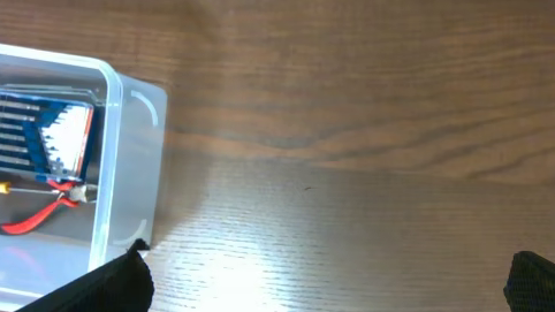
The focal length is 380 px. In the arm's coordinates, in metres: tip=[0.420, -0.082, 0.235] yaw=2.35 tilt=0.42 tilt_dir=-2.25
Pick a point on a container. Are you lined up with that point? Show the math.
Container: pixel (15, 267)
Where the gripper would land: (341, 179)
Error right in the image ~ -0.321 m
Error up in the image ~ -0.093 m
Image right, in the arm's axes = (cos(yaw), sin(yaw)) = (cos(2.35), sin(2.35)) = (-0.703, 0.711)
Image up, in the arm's axes = (-sin(yaw), cos(yaw)) = (-0.711, -0.703)
Move = error right * image right + error up * image up = -0.321 * (-0.703, 0.711) + (-0.093) * (-0.711, -0.703) = (0.292, -0.163) m
Goal = tip + move = (0.420, -0.082) + (0.292, -0.163) = (0.712, -0.245) m
Length of the move = sqrt(0.292**2 + (-0.163)**2) = 0.334 m
Lined up (within 0.02 m)? 0.334 >= 0.02, so no
